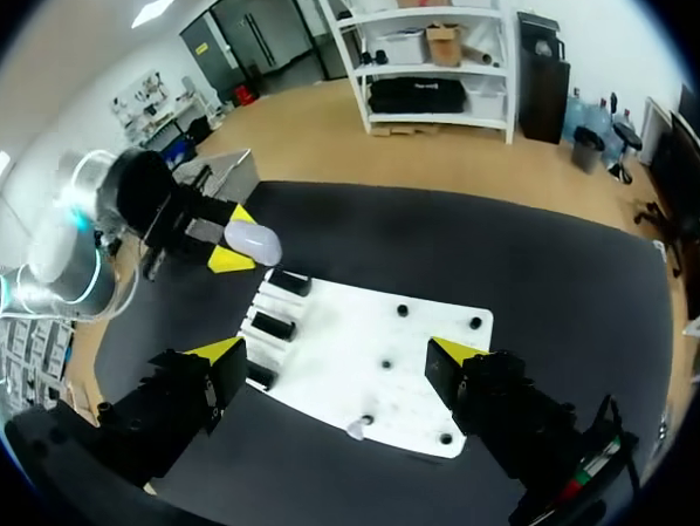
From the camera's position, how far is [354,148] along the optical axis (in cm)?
178.6

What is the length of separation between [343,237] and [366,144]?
5.487 ft

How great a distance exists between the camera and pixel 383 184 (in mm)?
1490

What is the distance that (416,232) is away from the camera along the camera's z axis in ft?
1.056

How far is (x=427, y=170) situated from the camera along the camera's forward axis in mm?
1455

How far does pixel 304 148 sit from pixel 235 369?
2.196 m

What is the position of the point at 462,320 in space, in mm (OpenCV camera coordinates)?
(120, 61, 239)

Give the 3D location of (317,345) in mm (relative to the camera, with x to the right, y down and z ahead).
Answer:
(-36, 93, 269)

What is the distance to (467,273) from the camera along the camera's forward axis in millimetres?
271

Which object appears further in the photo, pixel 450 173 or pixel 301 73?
pixel 301 73

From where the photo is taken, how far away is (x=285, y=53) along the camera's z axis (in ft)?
9.068

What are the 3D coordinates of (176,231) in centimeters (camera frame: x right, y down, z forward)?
(-17.3, -3.0, 20.2)

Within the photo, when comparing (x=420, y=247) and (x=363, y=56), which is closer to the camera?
(x=420, y=247)

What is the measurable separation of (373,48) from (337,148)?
943 millimetres

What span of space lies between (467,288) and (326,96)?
3198 millimetres

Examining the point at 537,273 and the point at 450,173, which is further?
the point at 450,173

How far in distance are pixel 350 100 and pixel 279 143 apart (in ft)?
3.217

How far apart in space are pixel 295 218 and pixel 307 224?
30mm

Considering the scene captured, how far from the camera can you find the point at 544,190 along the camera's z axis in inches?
44.26

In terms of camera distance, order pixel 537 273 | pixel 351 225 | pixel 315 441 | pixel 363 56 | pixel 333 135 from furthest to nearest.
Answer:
pixel 333 135 > pixel 363 56 > pixel 351 225 > pixel 537 273 > pixel 315 441

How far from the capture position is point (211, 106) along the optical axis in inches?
130.90

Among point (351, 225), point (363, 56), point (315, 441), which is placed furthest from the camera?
point (363, 56)

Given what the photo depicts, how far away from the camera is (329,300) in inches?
11.64
